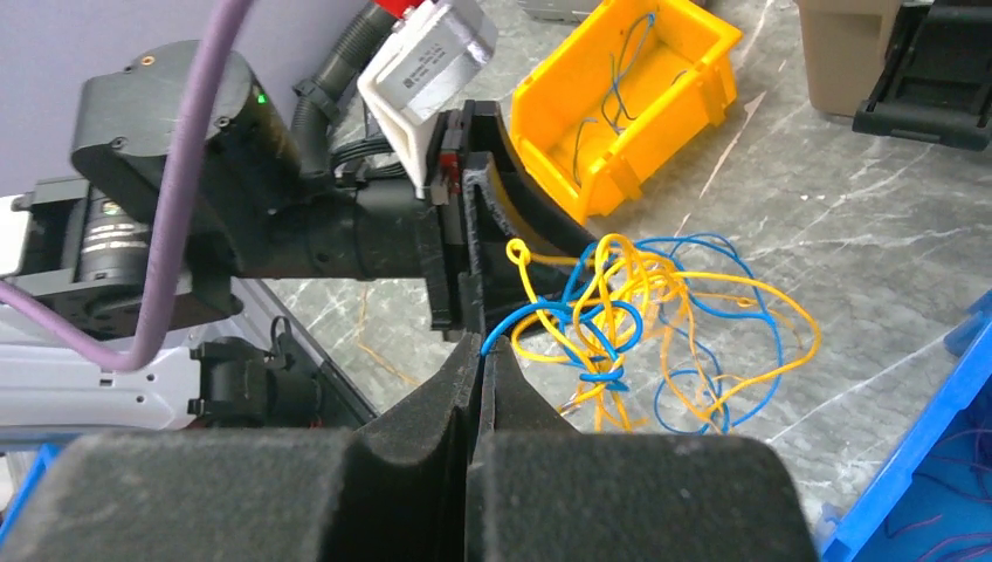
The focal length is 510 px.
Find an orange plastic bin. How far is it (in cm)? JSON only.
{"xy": [570, 116], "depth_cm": 48.0}
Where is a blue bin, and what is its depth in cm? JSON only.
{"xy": [910, 518], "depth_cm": 29.6}
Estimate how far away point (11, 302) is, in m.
0.211
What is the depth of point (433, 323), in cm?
25.7
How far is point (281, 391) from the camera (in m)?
0.511
